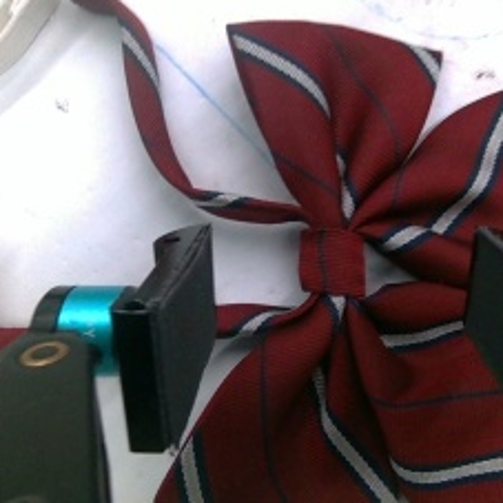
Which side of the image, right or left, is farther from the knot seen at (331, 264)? left
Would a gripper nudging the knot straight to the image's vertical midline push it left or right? left
